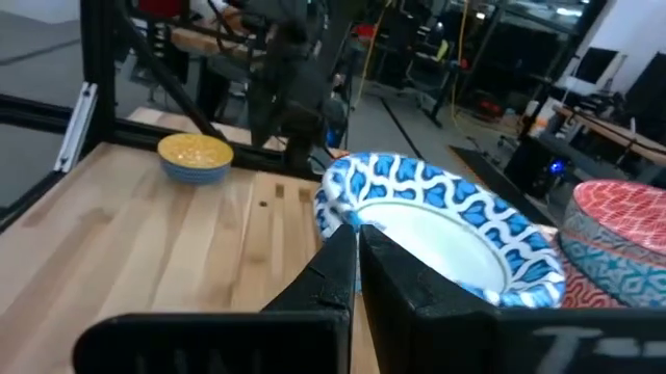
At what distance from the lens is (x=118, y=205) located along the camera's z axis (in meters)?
0.493

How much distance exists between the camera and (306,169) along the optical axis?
2.302 feet

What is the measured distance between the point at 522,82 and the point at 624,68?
47.87 inches

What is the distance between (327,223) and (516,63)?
19.789 feet

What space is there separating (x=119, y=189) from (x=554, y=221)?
3.546 meters

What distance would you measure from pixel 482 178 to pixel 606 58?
2.578m

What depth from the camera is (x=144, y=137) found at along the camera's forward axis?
2.120 feet

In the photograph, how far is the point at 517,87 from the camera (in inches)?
209.29

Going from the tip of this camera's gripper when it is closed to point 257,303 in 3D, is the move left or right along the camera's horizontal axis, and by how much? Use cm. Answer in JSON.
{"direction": "left", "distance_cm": 10.0}

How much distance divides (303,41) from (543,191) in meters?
3.845

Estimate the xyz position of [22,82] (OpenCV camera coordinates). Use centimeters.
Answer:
(-226.1, -76.5, 246.3)

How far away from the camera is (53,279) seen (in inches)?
14.45

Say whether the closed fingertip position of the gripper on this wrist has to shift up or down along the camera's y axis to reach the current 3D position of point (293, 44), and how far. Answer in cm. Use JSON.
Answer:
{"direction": "up", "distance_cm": 19.1}

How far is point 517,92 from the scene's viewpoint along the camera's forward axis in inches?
210.28

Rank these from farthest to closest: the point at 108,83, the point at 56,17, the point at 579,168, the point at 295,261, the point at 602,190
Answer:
1. the point at 56,17
2. the point at 579,168
3. the point at 108,83
4. the point at 295,261
5. the point at 602,190

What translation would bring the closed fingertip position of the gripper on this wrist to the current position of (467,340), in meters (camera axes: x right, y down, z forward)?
(0.007, 0.001, -0.066)

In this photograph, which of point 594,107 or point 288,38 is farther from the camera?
point 594,107

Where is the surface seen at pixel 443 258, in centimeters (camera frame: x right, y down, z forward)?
(10.1, 6.4, 30.1)

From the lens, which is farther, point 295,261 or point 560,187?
point 560,187

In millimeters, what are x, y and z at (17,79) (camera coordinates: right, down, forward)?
(-2304, -789, 2470)

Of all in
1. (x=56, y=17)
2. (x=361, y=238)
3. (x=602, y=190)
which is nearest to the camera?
(x=361, y=238)

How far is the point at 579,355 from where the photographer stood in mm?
37

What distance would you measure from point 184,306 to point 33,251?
189 mm

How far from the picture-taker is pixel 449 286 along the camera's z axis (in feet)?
0.224

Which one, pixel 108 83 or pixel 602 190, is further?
pixel 108 83

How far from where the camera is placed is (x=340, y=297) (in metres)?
0.063

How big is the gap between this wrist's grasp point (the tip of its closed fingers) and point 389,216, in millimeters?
219
